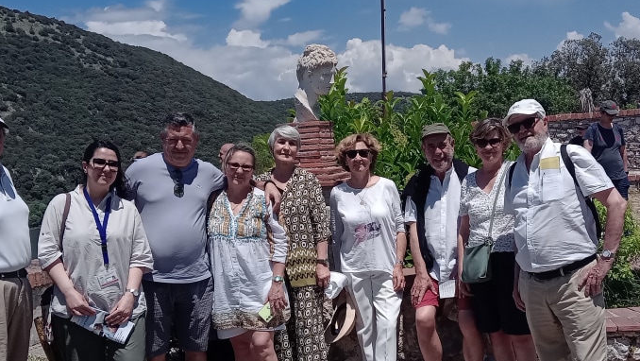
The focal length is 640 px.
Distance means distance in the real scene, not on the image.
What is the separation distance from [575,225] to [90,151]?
2333 mm

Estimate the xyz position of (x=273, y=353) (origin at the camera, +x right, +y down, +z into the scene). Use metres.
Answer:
(-0.26, 0.97, 3.57)

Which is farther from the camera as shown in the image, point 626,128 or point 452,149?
point 626,128

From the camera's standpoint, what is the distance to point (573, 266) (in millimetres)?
2964

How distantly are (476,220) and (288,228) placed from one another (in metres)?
1.06

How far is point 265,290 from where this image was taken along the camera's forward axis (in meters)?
3.52

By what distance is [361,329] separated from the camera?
3.85 metres

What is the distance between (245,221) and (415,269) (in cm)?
105

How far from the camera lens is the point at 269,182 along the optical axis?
146 inches

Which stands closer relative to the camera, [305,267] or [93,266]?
[93,266]

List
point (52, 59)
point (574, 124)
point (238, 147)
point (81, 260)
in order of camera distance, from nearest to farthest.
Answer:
point (81, 260)
point (238, 147)
point (574, 124)
point (52, 59)

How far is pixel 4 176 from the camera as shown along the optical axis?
3.05 m

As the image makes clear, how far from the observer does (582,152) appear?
9.76 feet

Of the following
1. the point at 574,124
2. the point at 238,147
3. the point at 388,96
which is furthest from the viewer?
the point at 574,124

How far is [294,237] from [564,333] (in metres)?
1.52

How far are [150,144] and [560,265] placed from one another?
3787 cm

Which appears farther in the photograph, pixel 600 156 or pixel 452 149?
pixel 600 156

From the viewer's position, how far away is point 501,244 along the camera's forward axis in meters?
3.38

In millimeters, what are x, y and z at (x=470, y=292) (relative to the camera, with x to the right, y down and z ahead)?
(831, 618, 3537)

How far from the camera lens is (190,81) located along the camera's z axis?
5848 centimetres

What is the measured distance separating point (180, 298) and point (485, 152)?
6.05 ft

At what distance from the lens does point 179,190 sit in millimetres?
3477

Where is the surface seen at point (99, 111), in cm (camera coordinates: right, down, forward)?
(-1586, -499, 4538)
